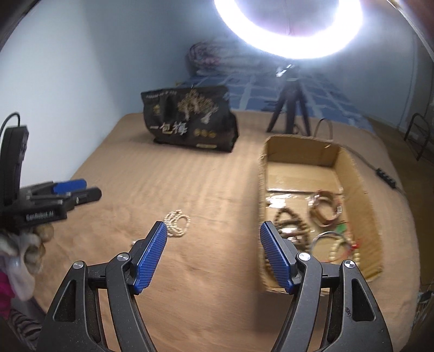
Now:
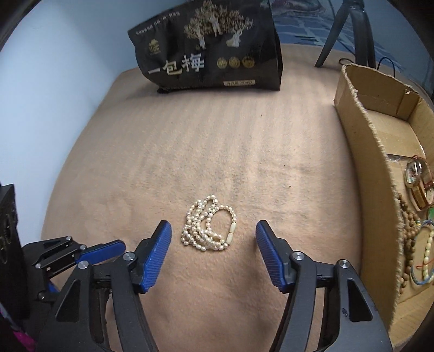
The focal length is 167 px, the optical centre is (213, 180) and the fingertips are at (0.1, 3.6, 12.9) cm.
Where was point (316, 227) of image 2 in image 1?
[232, 229]
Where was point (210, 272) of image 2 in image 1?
[172, 248]
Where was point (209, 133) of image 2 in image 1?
[183, 176]
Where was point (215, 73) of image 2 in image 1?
[192, 138]
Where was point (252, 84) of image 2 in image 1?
[214, 148]
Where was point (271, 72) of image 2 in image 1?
[226, 141]
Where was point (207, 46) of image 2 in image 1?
[190, 119]
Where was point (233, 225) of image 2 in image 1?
[187, 224]
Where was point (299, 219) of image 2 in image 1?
[223, 224]
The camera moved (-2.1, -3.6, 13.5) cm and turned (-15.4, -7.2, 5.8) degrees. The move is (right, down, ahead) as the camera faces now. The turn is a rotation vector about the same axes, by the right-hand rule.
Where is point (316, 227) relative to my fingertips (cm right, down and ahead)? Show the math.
In image 1: (232, 229)
Lens distortion: too large to triangulate
Estimated depth ≈ 11.5 cm
Right of the camera ≈ 8.4 cm
Down from the camera ≈ 3.9 cm
Offset = (right, down, depth) − fingertips = (8.4, 3.9, 11.5) − (0.1, 3.6, 12.9) = (8.3, 0.3, -1.4) cm
Between the fingers? no
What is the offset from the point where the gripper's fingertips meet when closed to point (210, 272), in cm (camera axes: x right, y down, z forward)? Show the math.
In image 1: (172, 248)
Lens distortion: large, but it has little effect on this depth
Without the rotation = (172, 248) rotated by (15.4, 7.2, -5.8) degrees = (200, 201)
Disparity in y = 201 − 272 = -71 px
Pixels from centre = 201 − 180 = 21 px
Depth = (focal length × move down − pixels from centre × move ahead) ÷ disparity = (167 × (-3.6) − 21 × 13.5) ÷ (-71) = (-601.2 − 283.5) ÷ (-71) = -884.7 ÷ (-71) = 12.5 cm
Right of the camera ≈ -0.3 cm
Down from the camera ≈ 7.8 cm
Offset = (right, down, depth) − fingertips = (-0.3, 7.8, 12.5) − (0.1, 3.6, 12.9) = (-0.4, 4.2, -0.4) cm
Between the fingers? no
